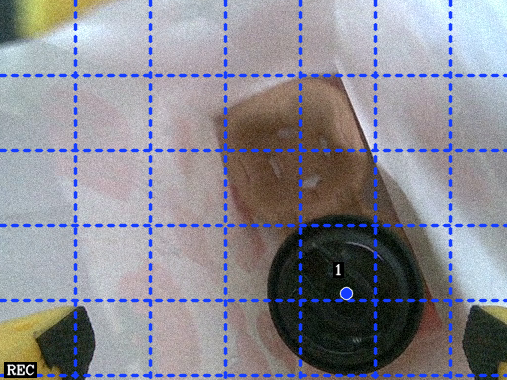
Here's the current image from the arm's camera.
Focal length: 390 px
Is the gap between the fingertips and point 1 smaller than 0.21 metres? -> yes
